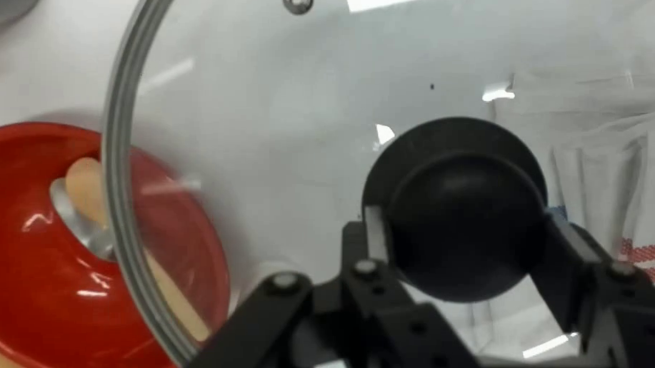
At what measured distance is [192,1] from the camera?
0.281 m

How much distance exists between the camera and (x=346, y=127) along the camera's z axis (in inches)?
11.62

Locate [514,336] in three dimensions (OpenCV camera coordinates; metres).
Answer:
(0.121, 0.099, 0.332)

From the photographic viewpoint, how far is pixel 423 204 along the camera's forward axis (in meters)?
0.153

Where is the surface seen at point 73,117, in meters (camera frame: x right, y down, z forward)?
(-0.146, -0.039, 0.313)

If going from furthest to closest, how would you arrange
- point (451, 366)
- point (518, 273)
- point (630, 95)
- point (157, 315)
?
point (630, 95)
point (157, 315)
point (518, 273)
point (451, 366)

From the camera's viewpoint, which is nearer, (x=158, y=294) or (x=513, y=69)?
(x=158, y=294)

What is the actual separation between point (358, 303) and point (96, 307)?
280 millimetres

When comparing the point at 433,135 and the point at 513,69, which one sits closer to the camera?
the point at 433,135

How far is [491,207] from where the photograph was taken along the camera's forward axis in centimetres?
15.1

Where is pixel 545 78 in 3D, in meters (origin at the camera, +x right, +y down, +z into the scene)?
(0.115, -0.056, 0.269)

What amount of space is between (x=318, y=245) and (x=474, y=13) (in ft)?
0.531

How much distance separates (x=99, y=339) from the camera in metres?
0.333

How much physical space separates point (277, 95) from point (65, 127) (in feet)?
0.356

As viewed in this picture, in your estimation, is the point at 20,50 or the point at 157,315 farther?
the point at 20,50

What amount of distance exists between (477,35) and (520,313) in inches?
6.88

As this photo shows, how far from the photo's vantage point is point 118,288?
34.4 centimetres

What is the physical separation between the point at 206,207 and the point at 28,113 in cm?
11.4

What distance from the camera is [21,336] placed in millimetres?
314

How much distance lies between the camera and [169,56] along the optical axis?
0.963 feet

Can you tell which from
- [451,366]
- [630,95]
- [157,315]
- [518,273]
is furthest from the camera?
[630,95]

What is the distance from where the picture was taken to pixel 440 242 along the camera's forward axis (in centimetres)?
15.5

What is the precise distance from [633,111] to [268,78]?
0.196 metres
